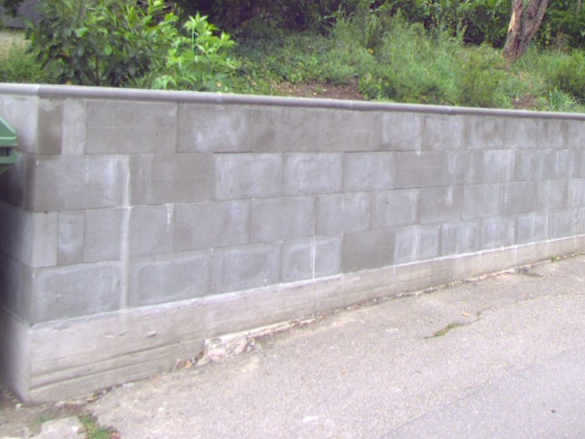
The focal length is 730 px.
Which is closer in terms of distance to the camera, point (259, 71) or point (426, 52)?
point (259, 71)

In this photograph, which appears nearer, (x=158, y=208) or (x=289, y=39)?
(x=158, y=208)

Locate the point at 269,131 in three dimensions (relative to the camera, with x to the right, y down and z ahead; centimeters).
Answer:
(-13, -49, 413)

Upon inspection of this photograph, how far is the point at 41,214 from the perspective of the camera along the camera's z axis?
3.34m

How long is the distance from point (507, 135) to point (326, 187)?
1.96m

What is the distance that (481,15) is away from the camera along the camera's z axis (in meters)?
11.3

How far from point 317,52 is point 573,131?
259 cm

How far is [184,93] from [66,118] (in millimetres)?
638

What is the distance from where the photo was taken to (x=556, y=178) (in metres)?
6.24

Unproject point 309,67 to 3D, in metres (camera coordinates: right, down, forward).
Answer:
(0.17, -1.40, 6.88)

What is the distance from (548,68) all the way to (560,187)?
3.82 meters

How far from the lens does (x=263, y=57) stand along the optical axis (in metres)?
6.75

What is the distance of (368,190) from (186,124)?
4.79ft

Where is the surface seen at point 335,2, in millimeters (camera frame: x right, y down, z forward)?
(566, -2728, 9307)

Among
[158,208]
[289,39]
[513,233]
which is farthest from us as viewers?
[289,39]

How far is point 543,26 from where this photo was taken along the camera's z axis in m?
12.0

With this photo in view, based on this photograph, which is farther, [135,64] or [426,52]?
[426,52]

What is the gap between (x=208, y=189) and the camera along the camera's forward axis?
394 centimetres

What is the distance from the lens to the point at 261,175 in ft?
13.6

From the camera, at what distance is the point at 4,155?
3.11 m

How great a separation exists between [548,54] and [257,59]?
19.2 feet

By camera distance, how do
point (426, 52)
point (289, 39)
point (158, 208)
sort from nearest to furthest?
point (158, 208) < point (289, 39) < point (426, 52)

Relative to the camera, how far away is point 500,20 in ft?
37.7
